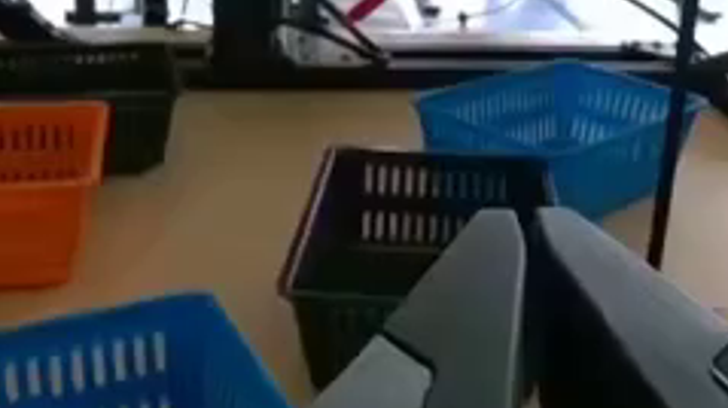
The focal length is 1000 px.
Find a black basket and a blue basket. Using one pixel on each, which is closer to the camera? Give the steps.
Black basket: pixel (391, 202), depth: about 51.3 cm
Blue basket: pixel (568, 114), depth: about 65.4 cm
Compare the depths: 51.3 < 65.4
Answer: black basket
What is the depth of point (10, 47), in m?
0.668
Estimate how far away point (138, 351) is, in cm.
36.9
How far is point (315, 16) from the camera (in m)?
0.767
